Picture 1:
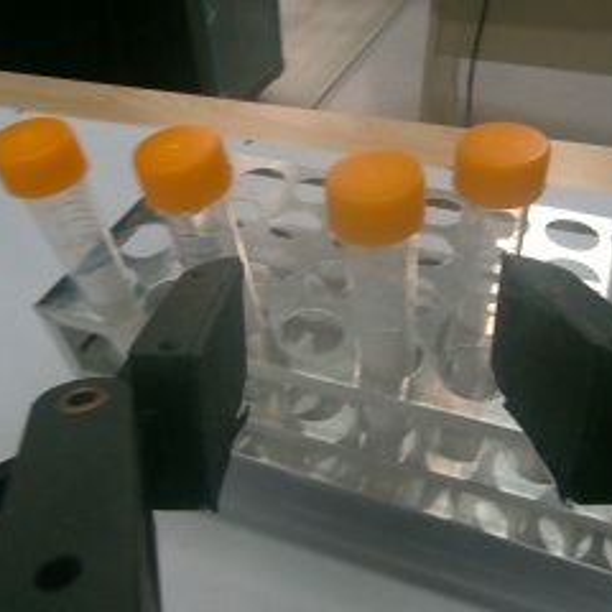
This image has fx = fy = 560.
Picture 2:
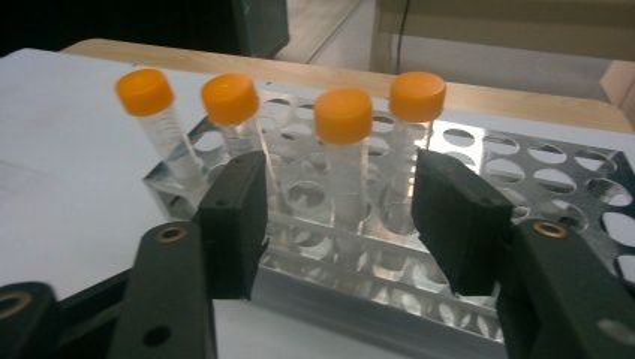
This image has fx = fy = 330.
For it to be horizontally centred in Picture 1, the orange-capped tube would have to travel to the right.
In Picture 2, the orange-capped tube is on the left.
